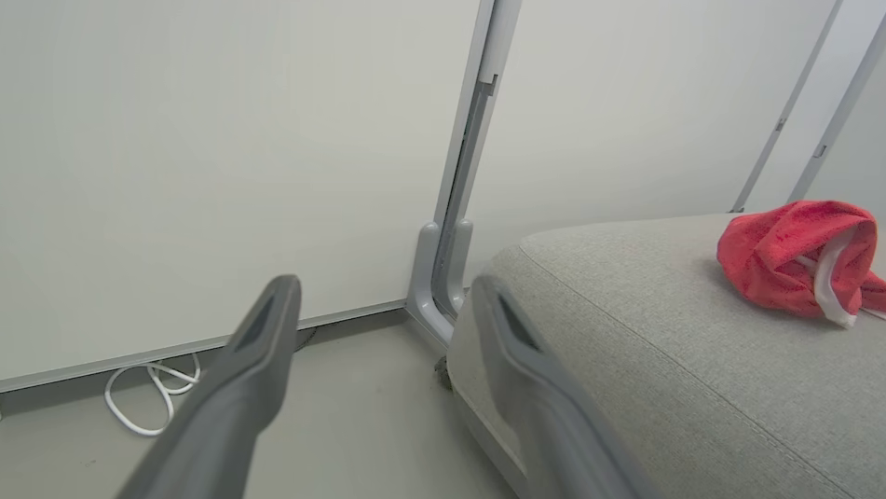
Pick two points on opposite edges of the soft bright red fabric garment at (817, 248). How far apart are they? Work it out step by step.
Physical size ≈ 10.6 cm
Opposite edges: (817, 201), (817, 316)
Apparent size = 316 - 201 = 115 px
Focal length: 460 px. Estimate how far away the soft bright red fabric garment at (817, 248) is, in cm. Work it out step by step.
Distance = focal length * physical size / apparent size = 460 * 10.6 / 115 = 42.4 cm
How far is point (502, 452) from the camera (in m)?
0.565
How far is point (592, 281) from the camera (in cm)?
48.8
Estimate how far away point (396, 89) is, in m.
0.659
